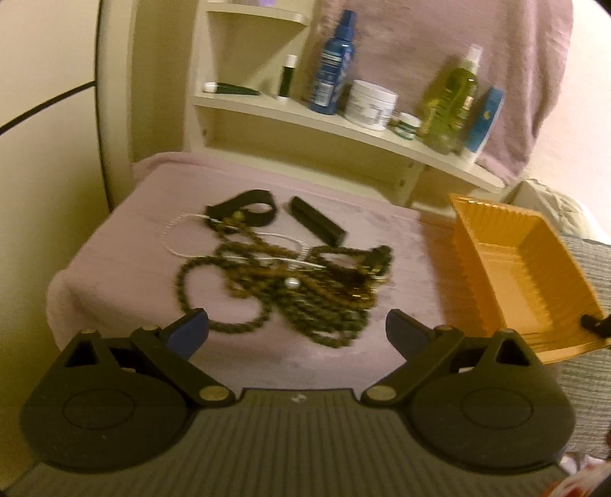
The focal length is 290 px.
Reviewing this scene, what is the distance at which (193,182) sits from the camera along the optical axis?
32.5 cm

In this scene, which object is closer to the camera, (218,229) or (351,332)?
(351,332)

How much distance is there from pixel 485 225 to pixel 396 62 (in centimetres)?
26.1

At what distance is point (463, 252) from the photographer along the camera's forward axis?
1.093ft

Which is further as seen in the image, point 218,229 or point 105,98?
point 105,98

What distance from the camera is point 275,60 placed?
35.5 cm

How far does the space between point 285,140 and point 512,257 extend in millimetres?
402

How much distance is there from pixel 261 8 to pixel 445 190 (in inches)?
15.27

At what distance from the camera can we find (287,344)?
0.21 metres

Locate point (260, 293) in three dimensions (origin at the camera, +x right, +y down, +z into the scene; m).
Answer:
(-0.031, 0.041, 0.230)

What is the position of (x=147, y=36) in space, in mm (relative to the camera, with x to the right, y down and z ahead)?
(-244, -329, 327)

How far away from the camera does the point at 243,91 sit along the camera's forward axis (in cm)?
34.6

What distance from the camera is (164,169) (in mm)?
330

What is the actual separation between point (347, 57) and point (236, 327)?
32.0 centimetres

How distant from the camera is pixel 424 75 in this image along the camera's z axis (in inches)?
13.01

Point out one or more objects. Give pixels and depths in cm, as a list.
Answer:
- blue-and-white tube [483,119]: 33.7 cm
- white jar [370,103]: 32.4 cm
- black oblong bar [319,226]: 30.2 cm
- pink cloth-covered worktop [115,268]: 21.4 cm
- cream shelf [344,132]: 33.1 cm
- small green-lidded pot [409,126]: 35.1 cm

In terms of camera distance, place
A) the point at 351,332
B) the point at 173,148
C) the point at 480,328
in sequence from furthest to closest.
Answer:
1. the point at 173,148
2. the point at 480,328
3. the point at 351,332

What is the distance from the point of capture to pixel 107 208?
491 millimetres
